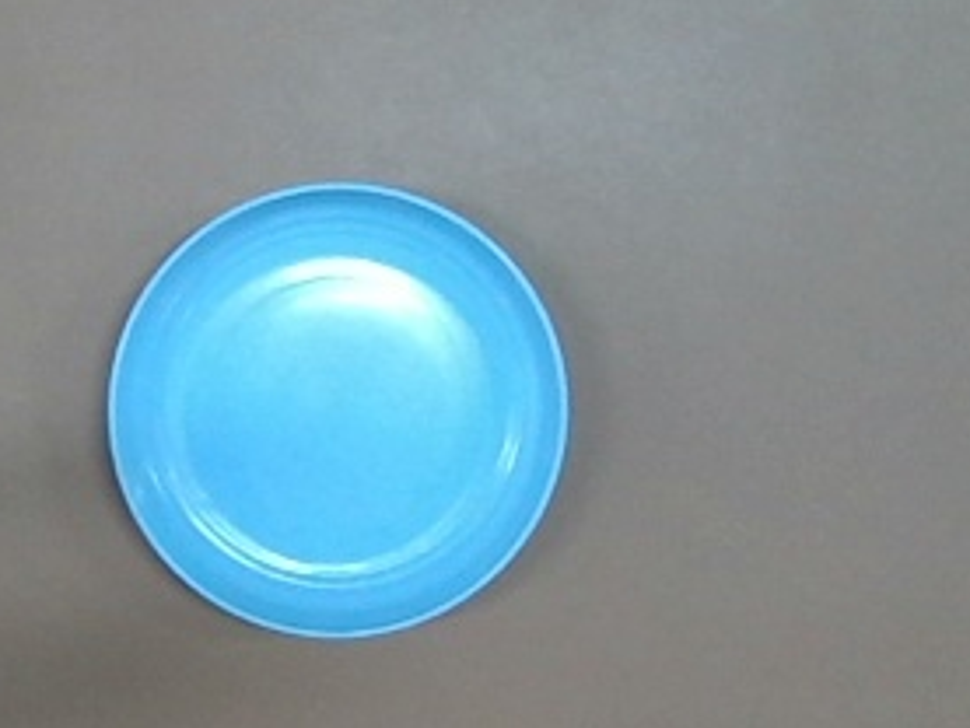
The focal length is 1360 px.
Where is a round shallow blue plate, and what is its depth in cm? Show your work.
Position in the image: (341, 390)
Opposite edges: (110, 411), (565, 411)
Apparent size = 565 - 110 = 455 px
Real size: about 19.7 cm
Distance from the camera = focal length * real size / apparent size = 1360 * 19.7 / 455 = 58.9 cm
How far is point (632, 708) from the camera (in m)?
0.63
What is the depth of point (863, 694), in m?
0.63
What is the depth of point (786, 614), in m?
0.62
